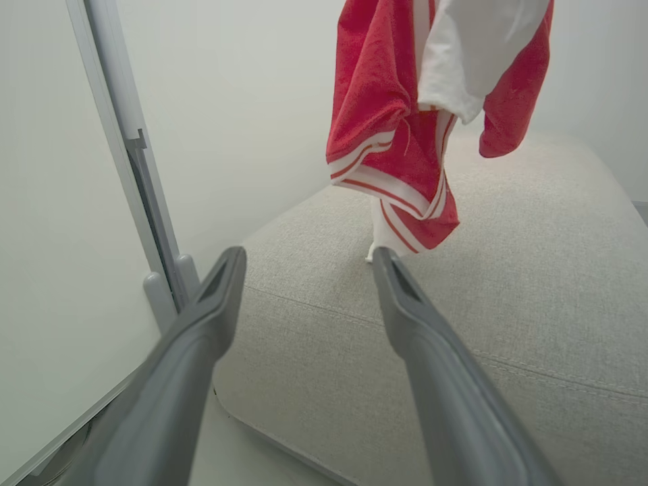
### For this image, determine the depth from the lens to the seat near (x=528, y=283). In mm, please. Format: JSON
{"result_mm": 316}

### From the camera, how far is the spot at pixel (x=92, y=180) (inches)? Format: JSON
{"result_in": 20.4}

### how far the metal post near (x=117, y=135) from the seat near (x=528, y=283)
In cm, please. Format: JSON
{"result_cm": 63.4}

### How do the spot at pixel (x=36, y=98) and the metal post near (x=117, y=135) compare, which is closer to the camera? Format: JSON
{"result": "spot at pixel (x=36, y=98)"}

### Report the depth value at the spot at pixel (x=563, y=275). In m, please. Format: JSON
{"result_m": 0.318}

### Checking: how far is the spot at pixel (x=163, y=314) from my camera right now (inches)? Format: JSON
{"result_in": 26.8}

